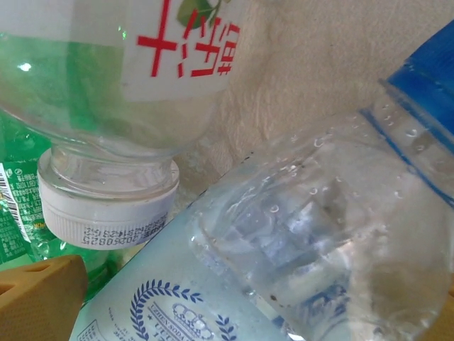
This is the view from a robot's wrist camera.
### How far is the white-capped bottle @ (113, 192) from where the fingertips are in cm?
5 centimetres

